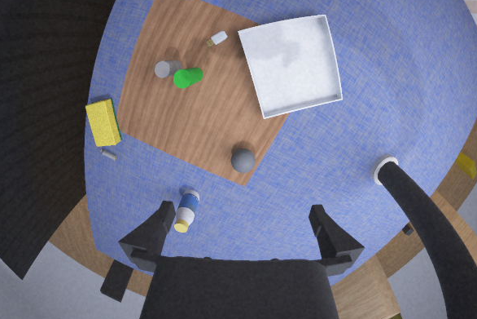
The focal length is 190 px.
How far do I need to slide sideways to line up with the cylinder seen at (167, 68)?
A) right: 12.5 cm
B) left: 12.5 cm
B
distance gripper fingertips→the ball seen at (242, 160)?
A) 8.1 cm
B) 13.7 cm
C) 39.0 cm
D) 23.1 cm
D
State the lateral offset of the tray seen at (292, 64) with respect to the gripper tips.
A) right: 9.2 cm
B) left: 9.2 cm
A
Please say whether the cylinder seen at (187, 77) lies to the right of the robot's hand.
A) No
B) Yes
A
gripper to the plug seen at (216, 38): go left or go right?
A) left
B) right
A
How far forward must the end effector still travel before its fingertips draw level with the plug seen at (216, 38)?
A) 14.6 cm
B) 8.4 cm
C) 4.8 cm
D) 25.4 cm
D
